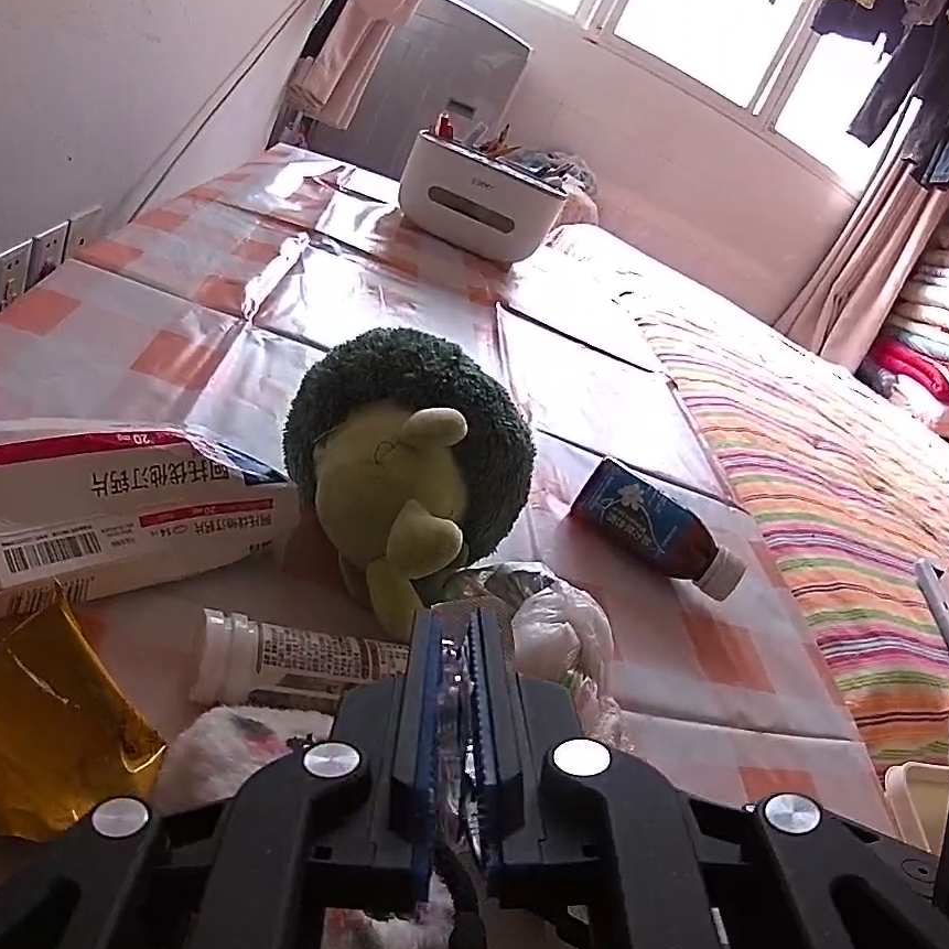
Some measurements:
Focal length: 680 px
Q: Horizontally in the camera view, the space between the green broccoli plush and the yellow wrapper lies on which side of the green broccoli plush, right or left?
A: Left
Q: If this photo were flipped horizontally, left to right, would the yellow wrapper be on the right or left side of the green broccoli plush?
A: Right
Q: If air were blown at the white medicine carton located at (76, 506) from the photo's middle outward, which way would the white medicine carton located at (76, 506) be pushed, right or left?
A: Left
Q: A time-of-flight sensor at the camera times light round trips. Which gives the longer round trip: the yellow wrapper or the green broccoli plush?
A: The green broccoli plush
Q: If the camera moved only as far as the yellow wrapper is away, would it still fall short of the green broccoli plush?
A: Yes
